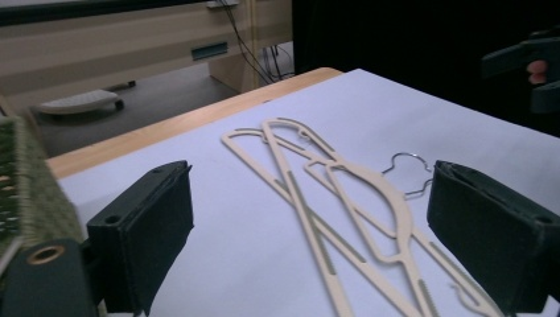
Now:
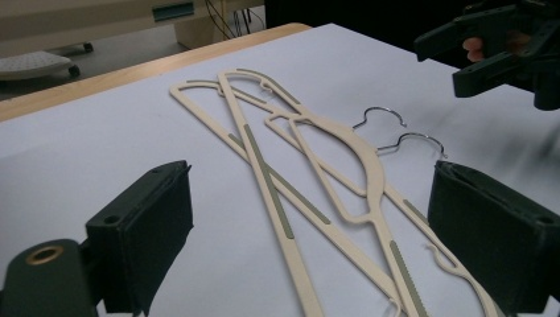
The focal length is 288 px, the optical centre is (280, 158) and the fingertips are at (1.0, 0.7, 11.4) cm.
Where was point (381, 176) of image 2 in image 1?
[408, 218]
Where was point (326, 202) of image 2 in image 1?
[362, 243]
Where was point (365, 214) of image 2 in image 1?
[396, 254]
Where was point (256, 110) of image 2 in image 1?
[296, 156]
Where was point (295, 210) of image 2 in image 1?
[335, 249]
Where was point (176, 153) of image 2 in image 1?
[230, 196]
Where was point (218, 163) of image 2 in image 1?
[267, 205]
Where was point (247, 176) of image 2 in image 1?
[292, 217]
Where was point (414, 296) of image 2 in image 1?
out of view
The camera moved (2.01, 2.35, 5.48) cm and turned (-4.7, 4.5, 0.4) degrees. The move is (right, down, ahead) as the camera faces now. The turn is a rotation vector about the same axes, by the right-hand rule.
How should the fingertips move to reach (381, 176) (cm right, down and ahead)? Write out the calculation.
Same point in image 1: (408, 218)
Lens distortion: small, but the shift is too small to rely on once the turn is undone
Estimated depth ~ 28.2 cm
Right of the camera = (x - centre x) * depth / focal length = (381 - 280) * 28.2 / 288 = 9.9 cm
Down from the camera = (y - centre y) * depth / focal length = (176 - 158) * 28.2 / 288 = 1.8 cm
Offset = (right, down, depth) - fingertips = (9.9, 1.8, 28.2) - (1.0, 0.7, 11.4) = (8.9, 1.1, 16.8) cm
Between the fingers? no
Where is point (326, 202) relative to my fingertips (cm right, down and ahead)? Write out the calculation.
Same point in image 1: (362, 243)
Lens distortion: small
Corrected for the turn = (362, 243) rotated by (4.7, -4.5, -0.4) degrees = (337, 216)
Shift in y = 216 - 202 = 14 px
Pixels from centre = 216 - 158 = 58 px
Depth = (focal length * move down - pixels from centre * move ahead) / shift = (288 * 2.35 - 58 * 5.48) / 14 = (676.8 - 317.84) / 14 = 358.96 / 14 = 25.6 cm
Right of the camera = (x - centre x) * depth / focal length = (326 - 280) * 25.6 / 288 = 4.1 cm
Down from the camera = (y - centre y) * depth / focal length = (202 - 158) * 25.6 / 288 = 3.9 cm
Offset = (right, down, depth) - fingertips = (4.1, 3.9, 25.6) - (1.0, 0.7, 11.4) = (3.1, 3.2, 14.2) cm
Between the fingers? no
